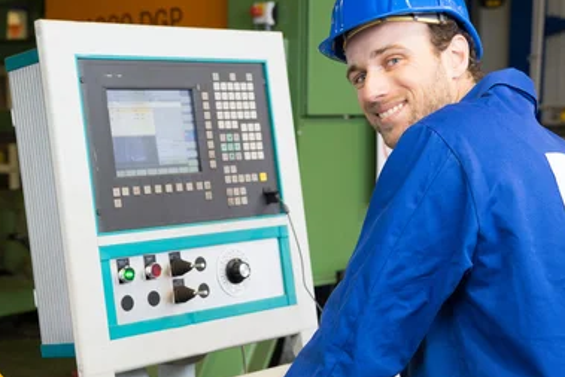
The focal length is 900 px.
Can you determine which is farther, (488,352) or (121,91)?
(121,91)

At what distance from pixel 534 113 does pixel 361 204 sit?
141 centimetres

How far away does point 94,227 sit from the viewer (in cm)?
143

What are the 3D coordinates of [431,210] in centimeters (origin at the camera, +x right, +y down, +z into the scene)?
(18, 3, 109)

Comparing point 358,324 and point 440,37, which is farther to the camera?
point 440,37

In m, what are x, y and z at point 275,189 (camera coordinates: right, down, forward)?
(-0.01, 0.00, 1.71)

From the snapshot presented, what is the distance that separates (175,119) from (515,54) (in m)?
4.85

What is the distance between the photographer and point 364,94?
1328 millimetres

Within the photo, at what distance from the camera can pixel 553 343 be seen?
3.57ft

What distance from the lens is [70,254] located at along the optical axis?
1.39 meters

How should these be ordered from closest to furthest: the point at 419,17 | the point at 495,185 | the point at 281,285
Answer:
1. the point at 495,185
2. the point at 419,17
3. the point at 281,285

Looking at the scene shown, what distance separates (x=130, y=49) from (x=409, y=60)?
1.64ft

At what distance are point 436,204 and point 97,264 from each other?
59 cm

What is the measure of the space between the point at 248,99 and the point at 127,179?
1.03 feet

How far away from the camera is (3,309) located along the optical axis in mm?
3195

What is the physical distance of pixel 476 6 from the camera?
6230 mm

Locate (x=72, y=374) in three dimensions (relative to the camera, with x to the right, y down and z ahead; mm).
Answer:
(-772, 684, 3251)

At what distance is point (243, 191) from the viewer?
1668 mm

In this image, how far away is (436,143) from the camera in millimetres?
1113

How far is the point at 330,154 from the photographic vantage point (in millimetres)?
2561

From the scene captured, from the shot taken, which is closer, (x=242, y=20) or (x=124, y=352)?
(x=124, y=352)

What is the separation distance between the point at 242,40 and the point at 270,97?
12cm

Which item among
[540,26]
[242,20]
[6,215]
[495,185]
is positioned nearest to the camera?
[495,185]
